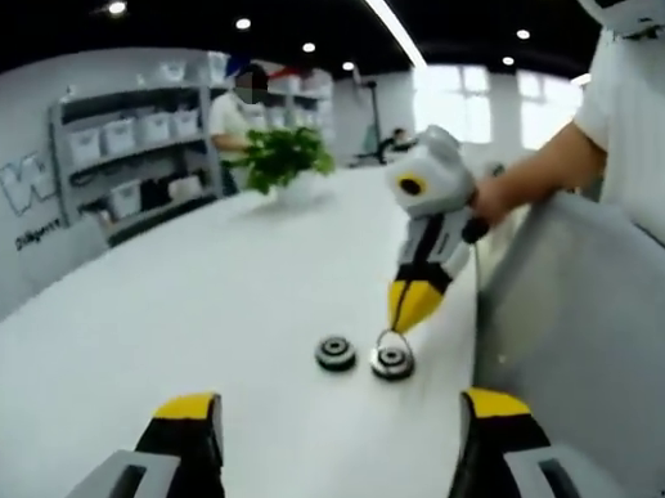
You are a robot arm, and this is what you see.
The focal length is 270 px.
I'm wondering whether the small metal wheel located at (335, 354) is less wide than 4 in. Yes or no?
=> yes
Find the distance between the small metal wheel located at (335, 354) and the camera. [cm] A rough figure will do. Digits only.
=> 27
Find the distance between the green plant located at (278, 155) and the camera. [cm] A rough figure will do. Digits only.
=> 82
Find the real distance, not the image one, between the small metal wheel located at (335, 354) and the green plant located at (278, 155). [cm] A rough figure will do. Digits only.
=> 73
